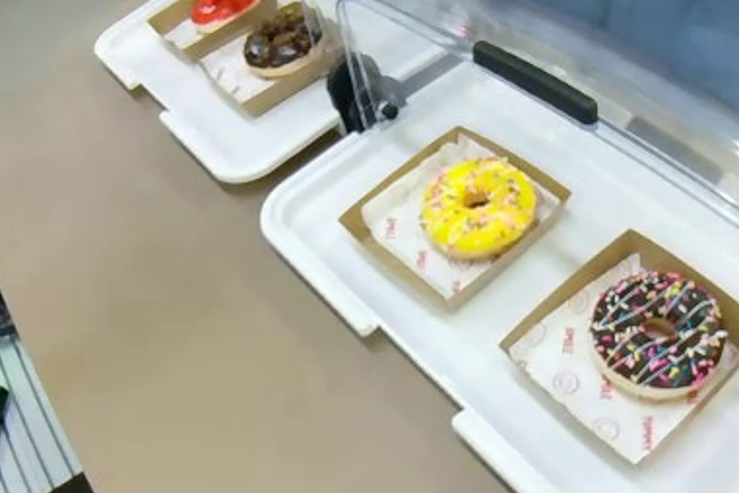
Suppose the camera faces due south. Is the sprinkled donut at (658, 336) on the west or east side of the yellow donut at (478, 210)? West.
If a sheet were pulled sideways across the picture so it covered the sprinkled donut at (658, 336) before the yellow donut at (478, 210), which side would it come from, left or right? Right.
